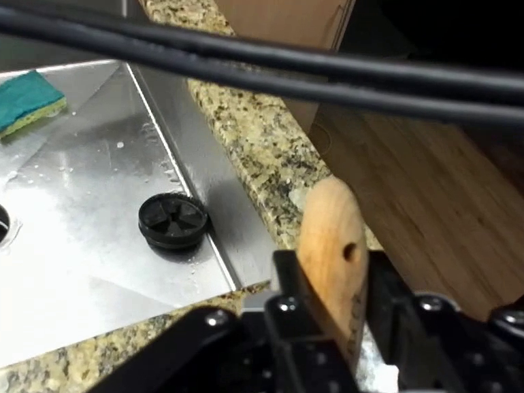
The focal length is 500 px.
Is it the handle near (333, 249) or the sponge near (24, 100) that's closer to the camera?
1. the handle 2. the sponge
1

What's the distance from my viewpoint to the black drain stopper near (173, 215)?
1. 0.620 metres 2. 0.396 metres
1

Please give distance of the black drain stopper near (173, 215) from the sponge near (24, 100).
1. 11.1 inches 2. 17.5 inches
1

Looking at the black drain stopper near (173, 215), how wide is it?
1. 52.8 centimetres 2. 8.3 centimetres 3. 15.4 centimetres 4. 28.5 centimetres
2

